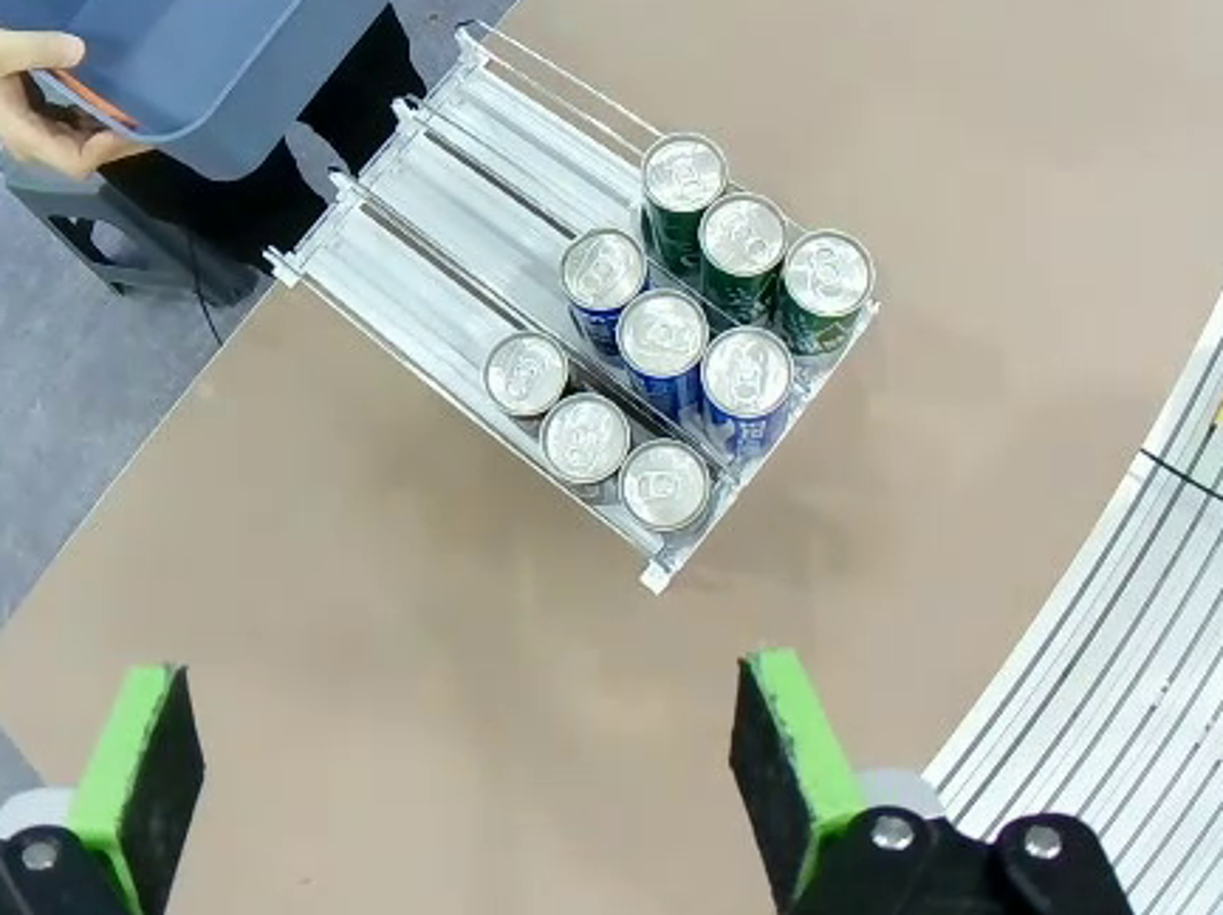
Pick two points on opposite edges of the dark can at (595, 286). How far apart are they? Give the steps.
Real size ~ 4.4 cm
Edge pixels: (559, 272), (630, 300)
Size in the image = sqrt((630 - 559)**2 + (300 - 272)**2) = 76 px
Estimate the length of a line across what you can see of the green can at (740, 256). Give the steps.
Real size ~ 4.5 cm
Edge pixels: (703, 244), (778, 269)
Size in the image = sqrt((778 - 703)**2 + (269 - 244)**2) = 79 px
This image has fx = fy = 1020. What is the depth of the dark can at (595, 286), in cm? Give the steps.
Distance from the camera = focal length * real size / size in the image = 1020 * 4.4 / 76 = 59.1 cm
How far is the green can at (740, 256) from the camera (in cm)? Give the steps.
Distance from the camera = focal length * real size / size in the image = 1020 * 4.5 / 79 = 58.1 cm
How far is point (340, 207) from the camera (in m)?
0.783
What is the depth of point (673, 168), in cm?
58.2
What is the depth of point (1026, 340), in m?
0.645
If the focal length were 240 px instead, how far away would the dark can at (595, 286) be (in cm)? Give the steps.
Distance from the camera = focal length * real size / size in the image = 240 * 4.4 / 76 = 13.9 cm
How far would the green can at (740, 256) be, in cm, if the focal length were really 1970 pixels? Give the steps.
Distance from the camera = focal length * real size / size in the image = 1970 * 4.5 / 79 = 112.2 cm
